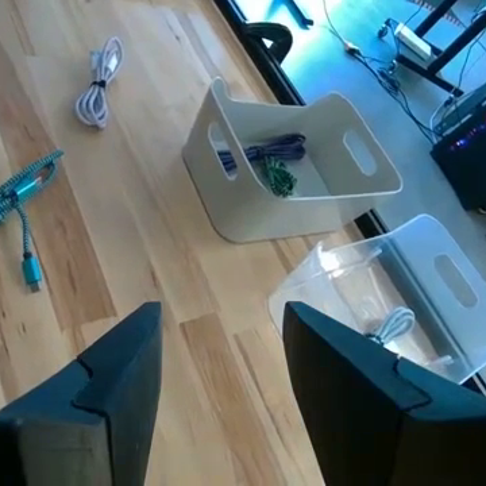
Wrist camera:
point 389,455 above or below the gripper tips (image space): Below.
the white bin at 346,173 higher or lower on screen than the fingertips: Higher.
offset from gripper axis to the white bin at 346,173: Right 0.166 metres, down 0.044 metres.
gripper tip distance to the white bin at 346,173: 0.430 metres.
